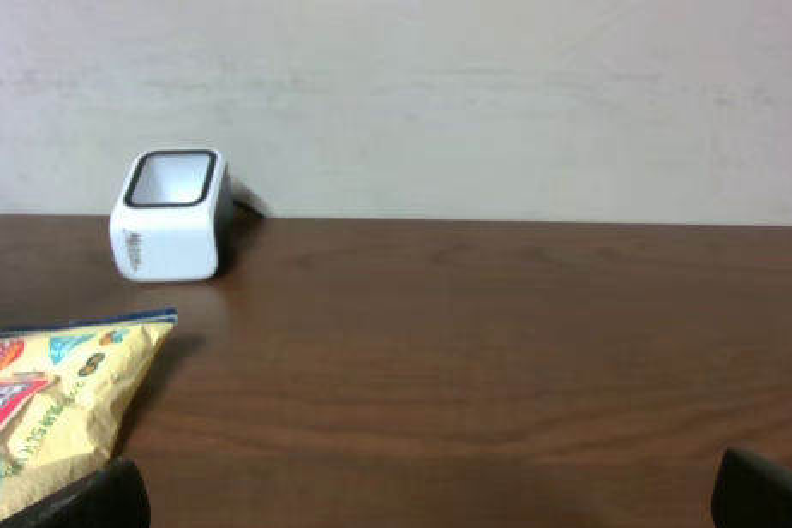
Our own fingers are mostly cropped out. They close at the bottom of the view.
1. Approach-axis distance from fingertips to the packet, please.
0.163 m
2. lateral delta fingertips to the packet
Left by 0.218 m
